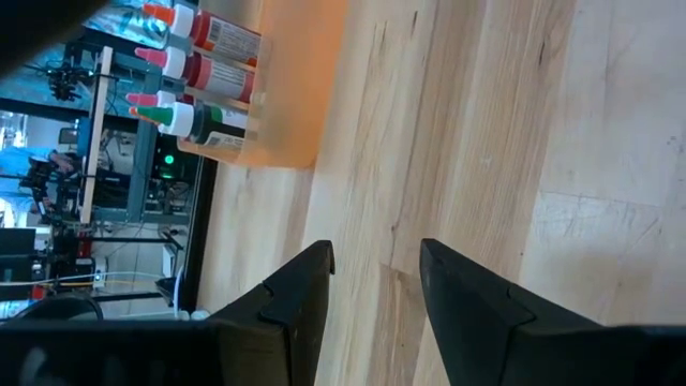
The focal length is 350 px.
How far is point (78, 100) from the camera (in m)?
2.59
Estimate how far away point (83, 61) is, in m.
2.46
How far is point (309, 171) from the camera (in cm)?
29.5
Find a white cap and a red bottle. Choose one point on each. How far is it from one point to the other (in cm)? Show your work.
White cap: pixel (173, 70), depth ≈ 32.3 cm
Red bottle: pixel (210, 75), depth ≈ 34.0 cm
Gap across the image ≈ 2.9 cm
Depth gap = 34.0 - 32.3 = 1.7 cm
Total distance = √(gap across the image² + depth gap²) = √(2.9² + 1.7²) = 3.4 cm
